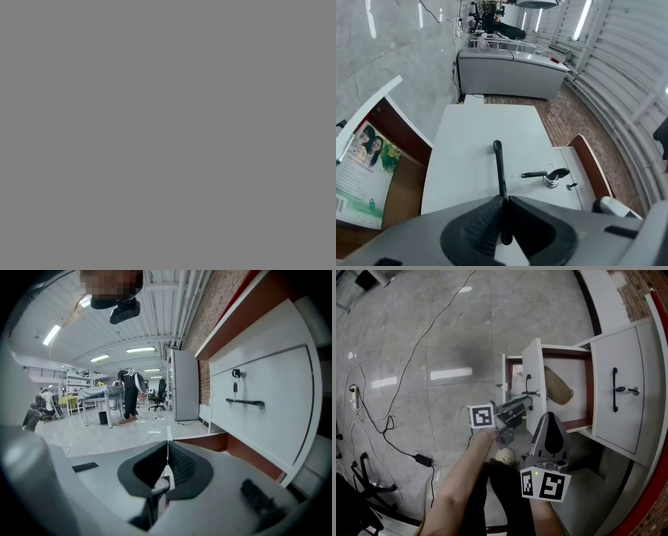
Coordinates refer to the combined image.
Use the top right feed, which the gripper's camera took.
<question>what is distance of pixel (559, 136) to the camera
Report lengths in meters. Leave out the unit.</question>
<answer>1.25</answer>
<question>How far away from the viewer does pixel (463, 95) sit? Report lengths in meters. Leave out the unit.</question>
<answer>1.49</answer>
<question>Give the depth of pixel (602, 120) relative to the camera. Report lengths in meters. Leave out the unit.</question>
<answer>1.68</answer>
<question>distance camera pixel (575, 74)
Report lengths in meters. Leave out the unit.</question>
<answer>2.28</answer>
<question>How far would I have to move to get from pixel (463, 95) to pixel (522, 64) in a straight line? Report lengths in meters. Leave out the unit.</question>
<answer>0.89</answer>
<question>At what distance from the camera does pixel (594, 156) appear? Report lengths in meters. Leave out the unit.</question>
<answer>0.31</answer>
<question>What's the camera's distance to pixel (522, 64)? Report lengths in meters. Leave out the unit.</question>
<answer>1.25</answer>
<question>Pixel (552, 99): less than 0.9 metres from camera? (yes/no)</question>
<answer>no</answer>
